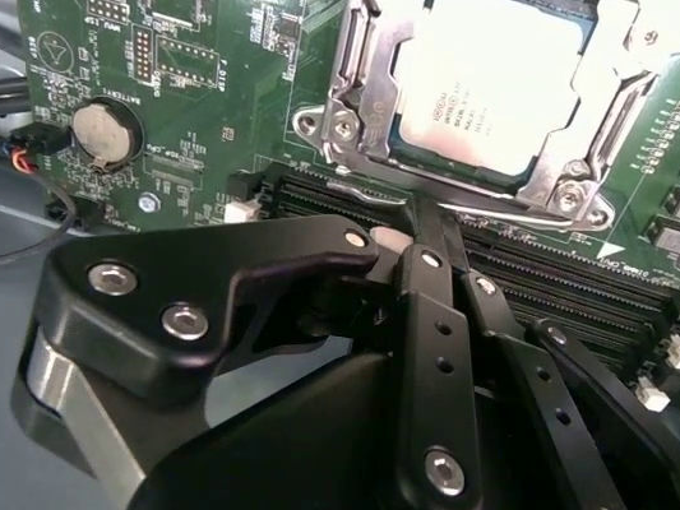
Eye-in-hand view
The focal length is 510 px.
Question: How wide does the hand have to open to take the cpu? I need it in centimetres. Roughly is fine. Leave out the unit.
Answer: 5

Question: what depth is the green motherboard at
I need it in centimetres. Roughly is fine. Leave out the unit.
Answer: 15

